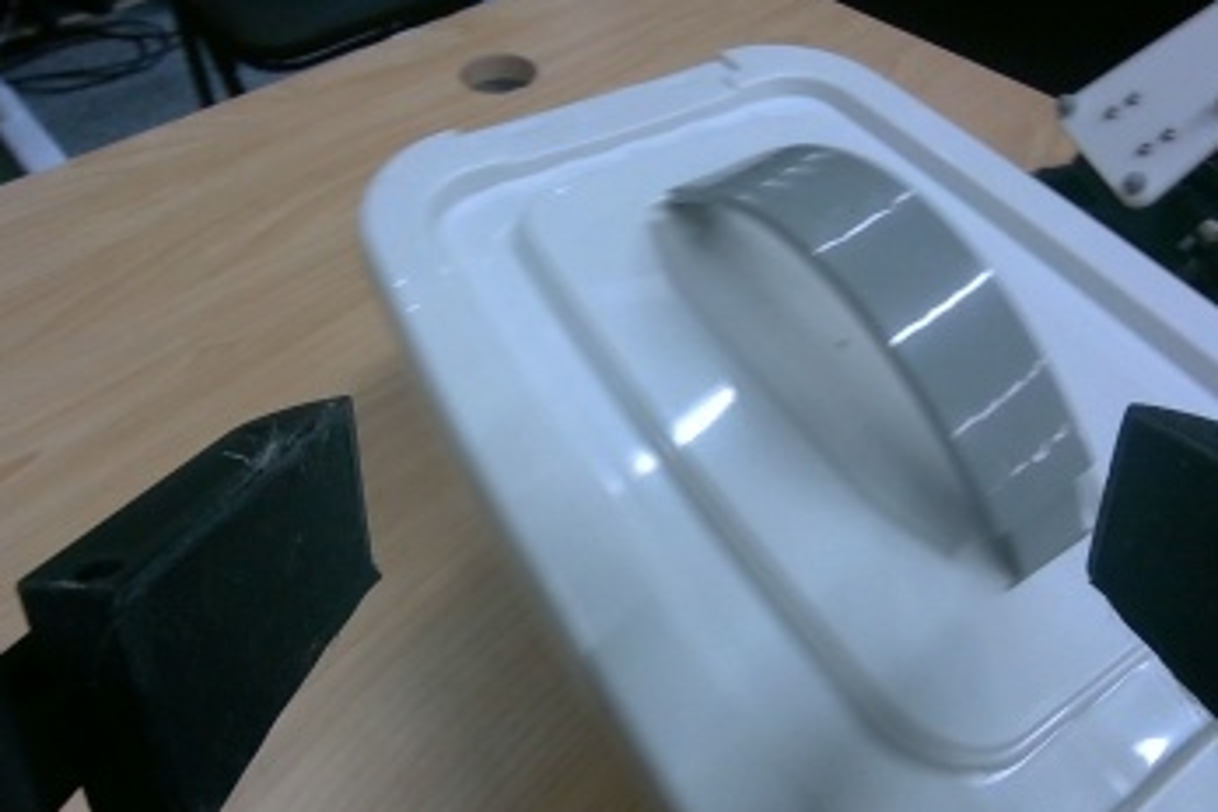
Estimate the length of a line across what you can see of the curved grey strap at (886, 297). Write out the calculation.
True size ≈ 9.3 cm
Edges: (760, 162), (1081, 504)
Size in pixels = √((1081 − 760)² + (504 − 162)²) = 469 px
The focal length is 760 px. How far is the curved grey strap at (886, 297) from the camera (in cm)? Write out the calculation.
Distance = focal length × true size / size in pixels = 760 × 9.3 / 469 = 15.1 cm
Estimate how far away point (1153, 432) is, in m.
0.077
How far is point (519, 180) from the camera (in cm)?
20.8
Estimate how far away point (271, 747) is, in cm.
23.9
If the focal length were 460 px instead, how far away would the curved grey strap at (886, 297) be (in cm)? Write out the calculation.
Distance = focal length × true size / size in pixels = 460 × 9.3 / 469 = 9.1 cm
